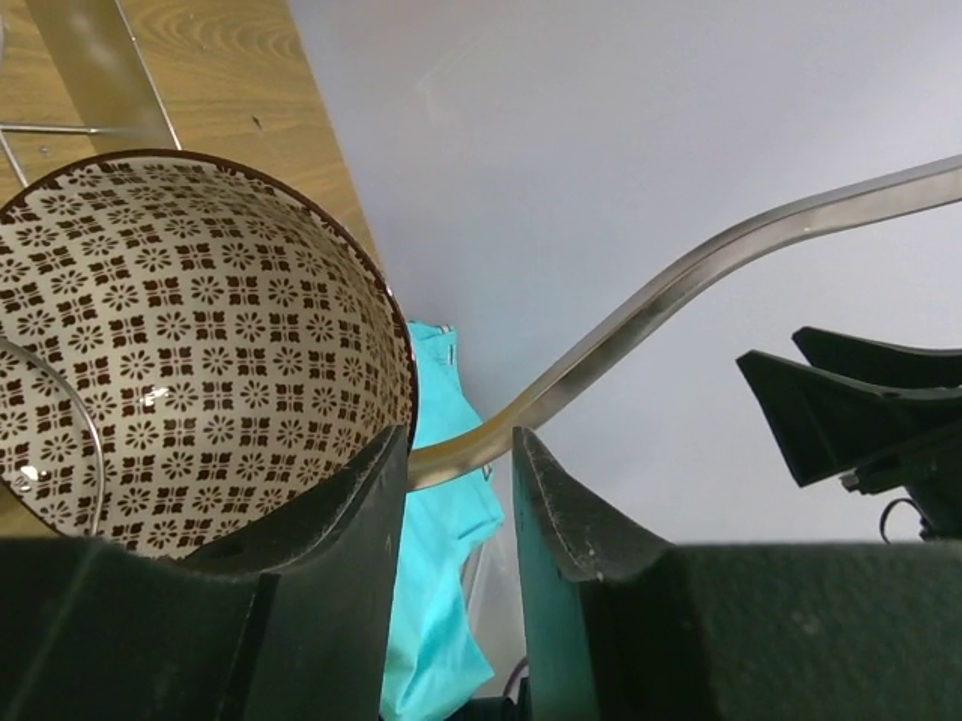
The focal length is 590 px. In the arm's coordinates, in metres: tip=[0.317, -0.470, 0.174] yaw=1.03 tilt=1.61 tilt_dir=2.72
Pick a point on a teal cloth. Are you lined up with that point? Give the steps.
Teal cloth: at (436, 667)
Going straight down, the gripper lands at: (89, 527)
Offset right in the picture ≈ 0.270 m
Offset up in the picture ≈ 0.054 m, after correcting for the viewing angle (in raw pixels, the point is below the landing spot)
Picture right, in the arm's axes = (cos(yaw), sin(yaw)) = (cos(1.03), sin(1.03)) = (0.515, 0.857)
Picture up, in the arm's axes = (-sin(yaw), cos(yaw)) = (-0.857, 0.515)
Move = offset right × picture right + offset up × picture up = 0.270 × (0.515, 0.857) + 0.054 × (-0.857, 0.515) = (0.093, 0.259) m
Target = tip + move = (0.317, -0.470) + (0.093, 0.259) = (0.410, -0.211) m
Length of the move = √(0.093² + 0.259²) = 0.275 m
Lined up (within 0.02 m)? 0.275 ≥ 0.02, so no
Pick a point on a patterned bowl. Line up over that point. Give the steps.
Patterned bowl: at (221, 329)
Going straight down, the gripper lands at: (89, 527)
Offset right in the picture ≈ -0.021 m, after correcting for the viewing angle (in raw pixels, the point is right of the landing spot)
Offset up in the picture ≈ 0.051 m
Picture right, in the arm's axes = (cos(yaw), sin(yaw)) = (cos(1.03), sin(1.03)) = (0.515, 0.857)
Picture up, in the arm's axes = (-sin(yaw), cos(yaw)) = (-0.857, 0.515)
Move = offset right × picture right + offset up × picture up = -0.021 × (0.515, 0.857) + 0.051 × (-0.857, 0.515) = (-0.055, 0.008) m
Target = tip + move = (0.317, -0.470) + (-0.055, 0.008) = (0.262, -0.462) m
Length of the move = √((-0.055)² + 0.008²) = 0.056 m
Already lined up (within 0.02 m)? 0.056 ≥ 0.02, so no
